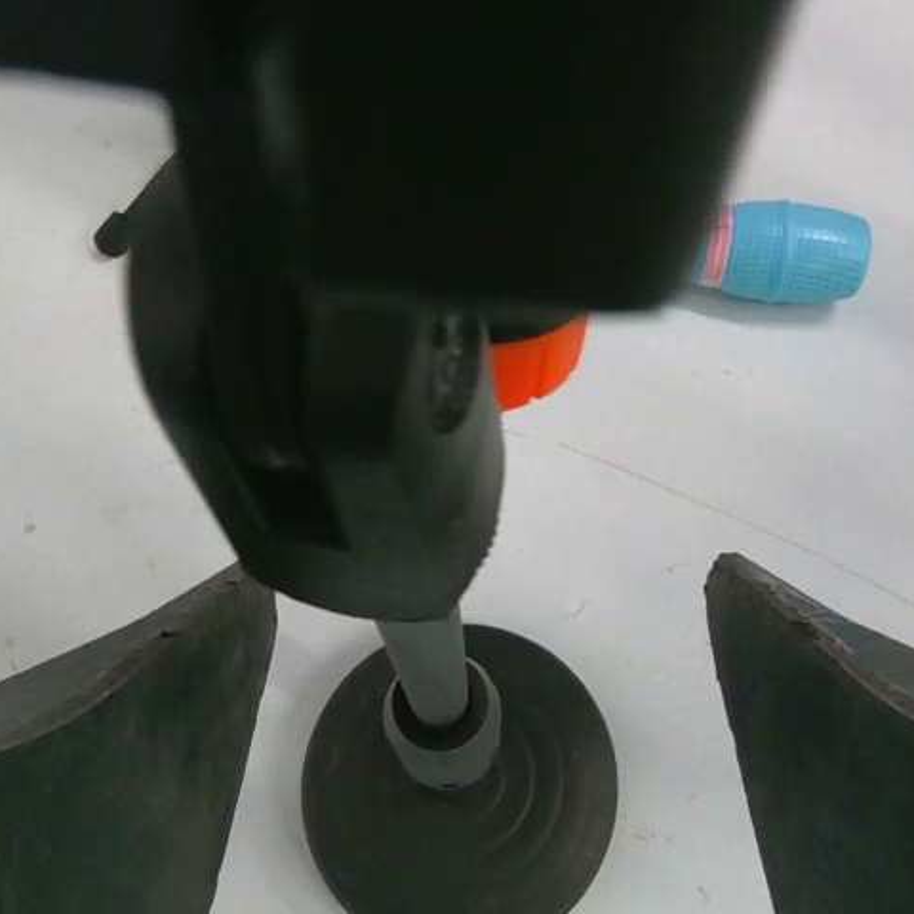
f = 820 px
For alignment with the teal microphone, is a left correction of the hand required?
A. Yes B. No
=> B
